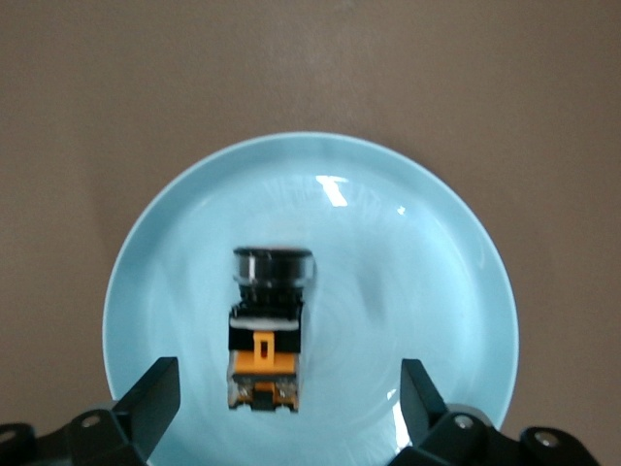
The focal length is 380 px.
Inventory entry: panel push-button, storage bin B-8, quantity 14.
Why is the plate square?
The plate isn't square; it's round.
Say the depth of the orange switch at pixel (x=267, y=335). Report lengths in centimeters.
15.1
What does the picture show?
A black and orange push-button switch lies on a round light blue plate on a brown surface, with two black gripper fingers at the bottom edge.
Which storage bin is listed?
Bin B-8
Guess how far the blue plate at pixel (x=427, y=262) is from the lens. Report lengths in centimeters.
17.7
